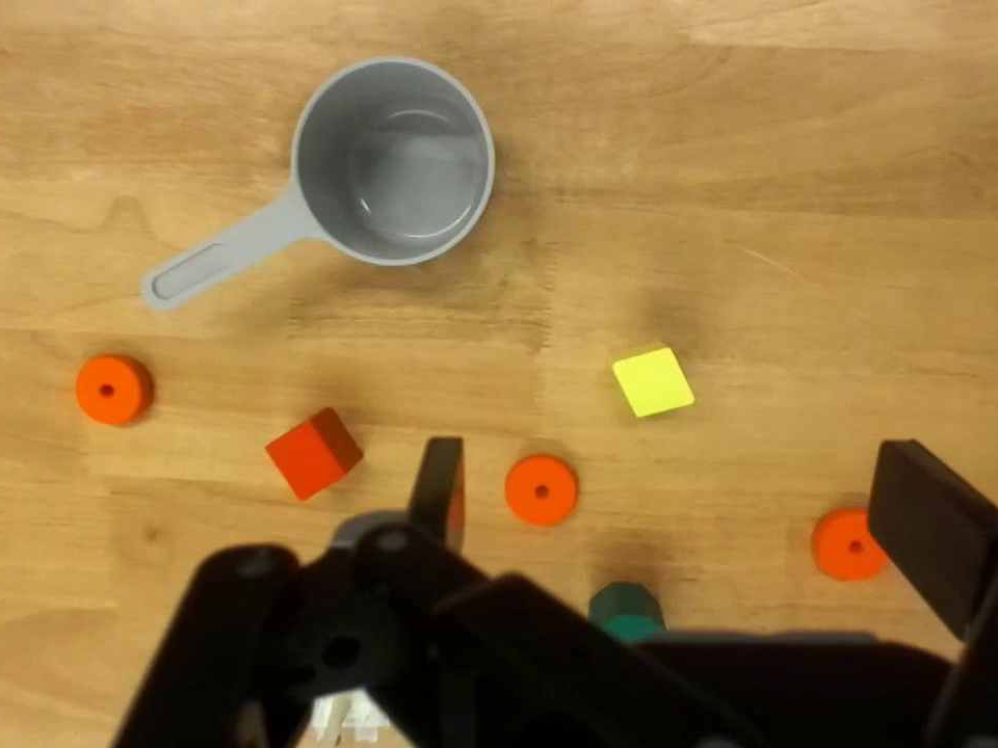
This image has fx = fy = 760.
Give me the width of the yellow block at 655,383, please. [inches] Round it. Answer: 1 inch
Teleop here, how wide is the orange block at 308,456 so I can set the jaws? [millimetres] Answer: 39 millimetres
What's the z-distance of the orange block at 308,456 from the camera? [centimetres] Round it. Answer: 37 centimetres
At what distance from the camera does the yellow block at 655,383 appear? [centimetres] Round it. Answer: 35 centimetres
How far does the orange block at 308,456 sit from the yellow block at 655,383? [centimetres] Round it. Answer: 17 centimetres
